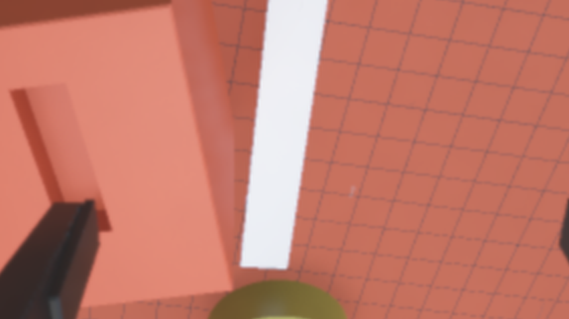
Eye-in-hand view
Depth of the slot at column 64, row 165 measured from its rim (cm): 0.9
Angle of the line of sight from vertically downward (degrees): 36
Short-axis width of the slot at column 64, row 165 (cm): 1.2
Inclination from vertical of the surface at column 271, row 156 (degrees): 90
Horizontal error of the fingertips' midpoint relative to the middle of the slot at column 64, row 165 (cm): 5.8
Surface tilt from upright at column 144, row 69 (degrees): 90
